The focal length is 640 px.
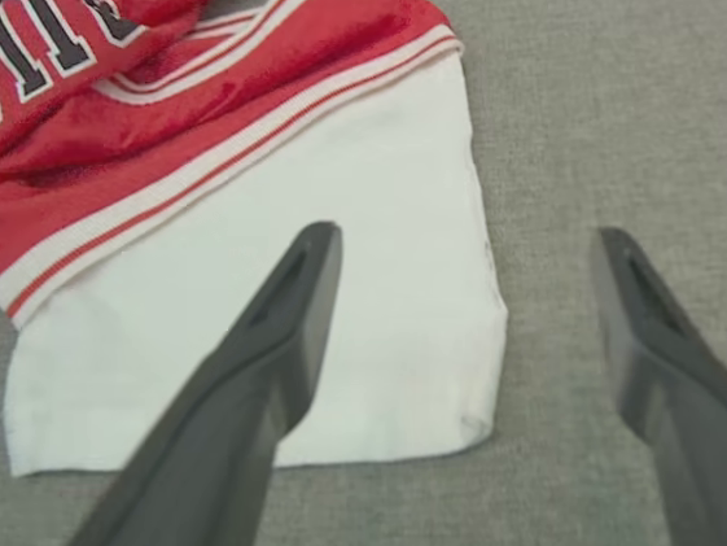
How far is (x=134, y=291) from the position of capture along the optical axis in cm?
19.7

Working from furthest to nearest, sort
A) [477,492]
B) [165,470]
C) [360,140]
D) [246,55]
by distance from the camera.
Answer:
1. [246,55]
2. [360,140]
3. [477,492]
4. [165,470]

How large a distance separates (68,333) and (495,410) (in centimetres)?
12.3

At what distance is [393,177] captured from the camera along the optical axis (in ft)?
0.62

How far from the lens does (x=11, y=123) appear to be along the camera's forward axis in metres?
0.22

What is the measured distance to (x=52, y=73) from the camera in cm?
22.1

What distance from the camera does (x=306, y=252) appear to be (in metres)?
0.10

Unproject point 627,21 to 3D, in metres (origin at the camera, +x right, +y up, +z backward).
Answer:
(0.090, 0.087, -0.200)

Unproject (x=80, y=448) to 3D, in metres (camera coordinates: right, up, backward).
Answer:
(-0.071, -0.044, -0.179)

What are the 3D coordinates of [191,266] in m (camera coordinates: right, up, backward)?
(-0.049, 0.003, -0.195)

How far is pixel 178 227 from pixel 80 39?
80mm

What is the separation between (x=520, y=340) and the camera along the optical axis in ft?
0.51

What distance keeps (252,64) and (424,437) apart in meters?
0.15

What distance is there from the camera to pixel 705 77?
17.7 cm

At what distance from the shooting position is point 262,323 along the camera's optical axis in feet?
0.30

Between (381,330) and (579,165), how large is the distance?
74mm

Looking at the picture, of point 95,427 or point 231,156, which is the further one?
point 231,156

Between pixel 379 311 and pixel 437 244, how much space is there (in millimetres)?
24

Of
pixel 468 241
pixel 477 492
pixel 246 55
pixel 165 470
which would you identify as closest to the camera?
pixel 165 470

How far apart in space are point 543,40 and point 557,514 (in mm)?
151

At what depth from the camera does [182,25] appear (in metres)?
0.25

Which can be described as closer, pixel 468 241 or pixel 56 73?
pixel 468 241
